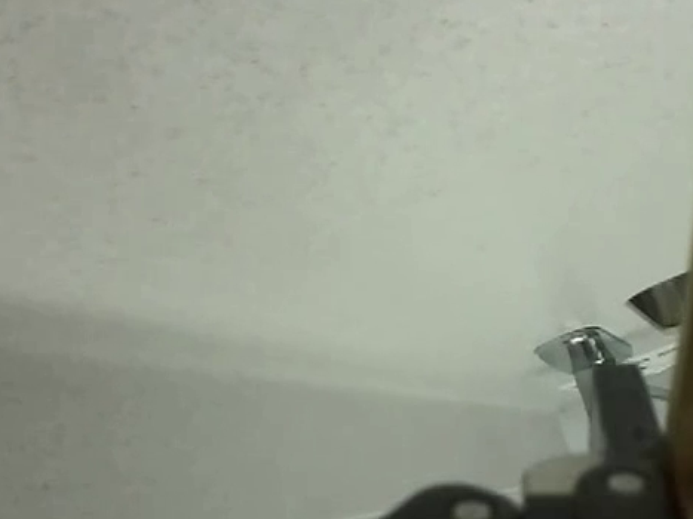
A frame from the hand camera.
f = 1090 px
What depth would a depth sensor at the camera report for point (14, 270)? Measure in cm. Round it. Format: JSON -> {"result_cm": 41}
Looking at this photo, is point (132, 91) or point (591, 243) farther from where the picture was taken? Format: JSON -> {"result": "point (591, 243)"}
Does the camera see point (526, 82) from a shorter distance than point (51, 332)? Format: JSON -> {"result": true}
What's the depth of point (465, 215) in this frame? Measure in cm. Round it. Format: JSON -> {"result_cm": 52}
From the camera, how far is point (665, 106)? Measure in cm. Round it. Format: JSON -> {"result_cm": 45}
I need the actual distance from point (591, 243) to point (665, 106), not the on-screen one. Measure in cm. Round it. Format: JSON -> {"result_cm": 20}
